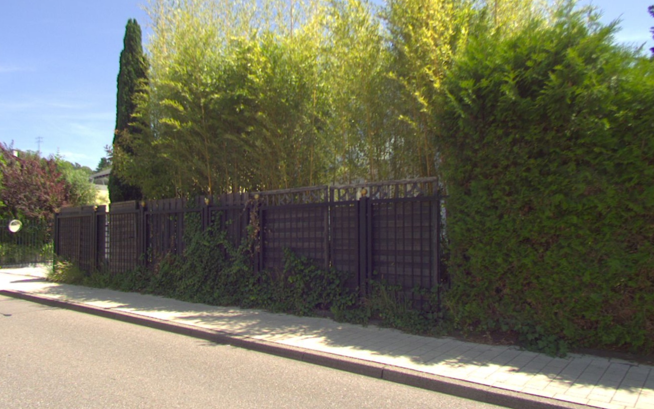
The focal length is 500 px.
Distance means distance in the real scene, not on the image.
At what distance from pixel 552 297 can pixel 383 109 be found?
337cm

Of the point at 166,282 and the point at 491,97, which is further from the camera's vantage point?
the point at 166,282

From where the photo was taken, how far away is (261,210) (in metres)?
8.62

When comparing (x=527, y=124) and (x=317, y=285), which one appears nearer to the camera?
(x=527, y=124)

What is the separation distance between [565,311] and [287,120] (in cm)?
522

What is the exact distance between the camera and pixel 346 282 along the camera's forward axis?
7.67 metres

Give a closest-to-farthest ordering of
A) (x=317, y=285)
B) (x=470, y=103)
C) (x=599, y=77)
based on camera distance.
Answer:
(x=599, y=77)
(x=470, y=103)
(x=317, y=285)

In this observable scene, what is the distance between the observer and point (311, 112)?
28.0 ft

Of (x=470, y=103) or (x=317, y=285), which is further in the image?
(x=317, y=285)

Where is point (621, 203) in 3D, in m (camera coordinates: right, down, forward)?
(2.92, -0.01, 5.38)

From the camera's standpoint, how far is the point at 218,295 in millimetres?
8792

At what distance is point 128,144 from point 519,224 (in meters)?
8.72

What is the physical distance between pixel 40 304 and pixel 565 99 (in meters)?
9.60

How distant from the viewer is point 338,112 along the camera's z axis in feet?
28.3

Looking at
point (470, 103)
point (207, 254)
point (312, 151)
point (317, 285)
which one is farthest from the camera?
point (207, 254)

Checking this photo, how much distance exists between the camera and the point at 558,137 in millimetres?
5736

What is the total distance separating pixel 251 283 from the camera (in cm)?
862

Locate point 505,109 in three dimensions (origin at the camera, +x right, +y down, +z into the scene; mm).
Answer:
(1998, -1045, 5952)

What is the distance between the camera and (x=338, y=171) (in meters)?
8.90

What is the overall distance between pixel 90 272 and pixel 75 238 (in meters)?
1.85

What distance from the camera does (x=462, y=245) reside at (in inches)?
299

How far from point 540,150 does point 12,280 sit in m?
14.0

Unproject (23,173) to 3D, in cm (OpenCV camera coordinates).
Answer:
(-1186, -120, 1819)
